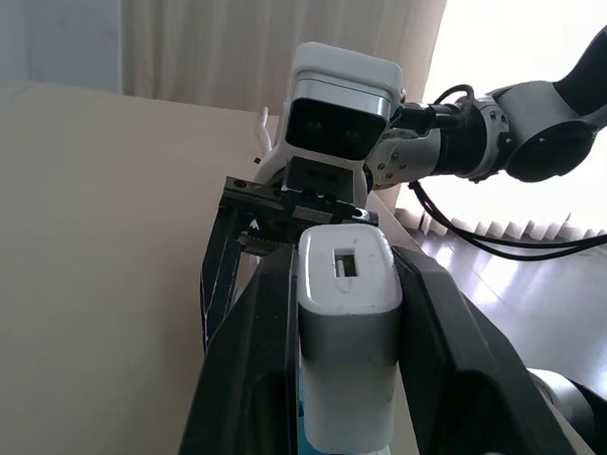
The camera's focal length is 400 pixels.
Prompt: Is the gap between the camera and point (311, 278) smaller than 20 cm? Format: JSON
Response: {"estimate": true}

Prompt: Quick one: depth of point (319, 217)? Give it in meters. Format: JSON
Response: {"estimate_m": 0.203}

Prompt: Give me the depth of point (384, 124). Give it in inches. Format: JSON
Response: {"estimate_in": 6.6}

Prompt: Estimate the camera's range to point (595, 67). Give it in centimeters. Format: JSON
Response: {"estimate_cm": 26.8}

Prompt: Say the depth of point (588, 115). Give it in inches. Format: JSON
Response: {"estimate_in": 10.8}

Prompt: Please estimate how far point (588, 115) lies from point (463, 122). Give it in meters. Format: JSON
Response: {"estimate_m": 0.083}

